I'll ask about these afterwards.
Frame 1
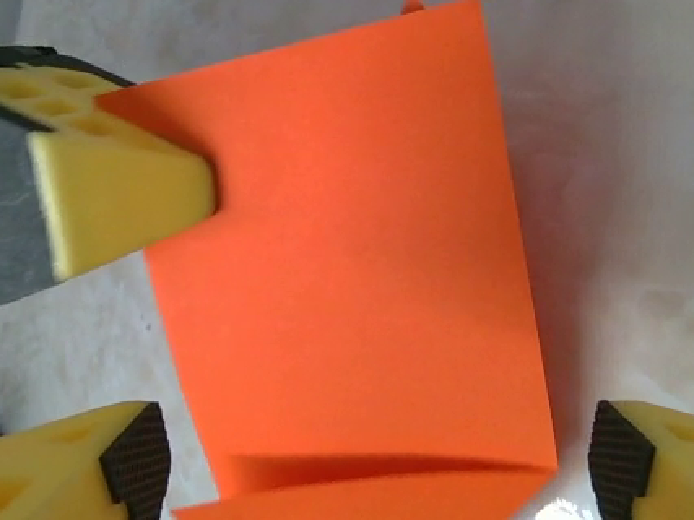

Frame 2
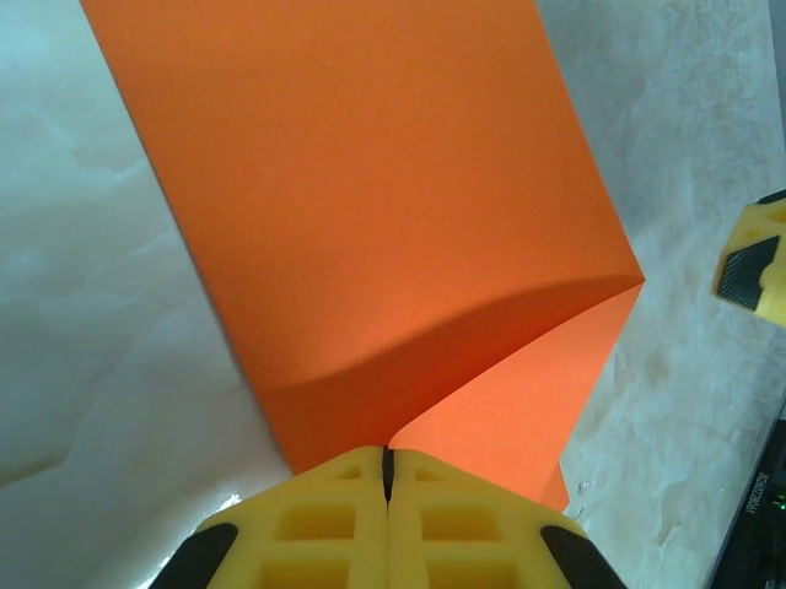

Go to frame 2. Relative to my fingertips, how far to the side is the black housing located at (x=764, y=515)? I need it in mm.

right 262 mm

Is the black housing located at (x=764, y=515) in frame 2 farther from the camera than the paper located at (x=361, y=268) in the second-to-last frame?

yes

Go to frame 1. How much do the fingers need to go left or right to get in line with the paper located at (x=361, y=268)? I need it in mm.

left 4 mm

